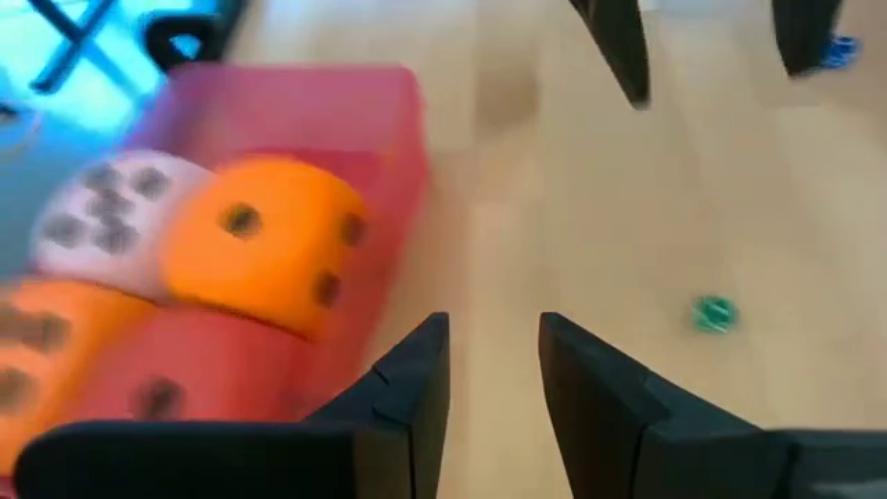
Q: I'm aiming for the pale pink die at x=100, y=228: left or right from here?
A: left
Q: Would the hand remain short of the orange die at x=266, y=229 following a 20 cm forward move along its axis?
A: No.
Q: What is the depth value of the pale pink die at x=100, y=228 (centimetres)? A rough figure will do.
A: 22
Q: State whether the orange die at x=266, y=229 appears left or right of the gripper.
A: left
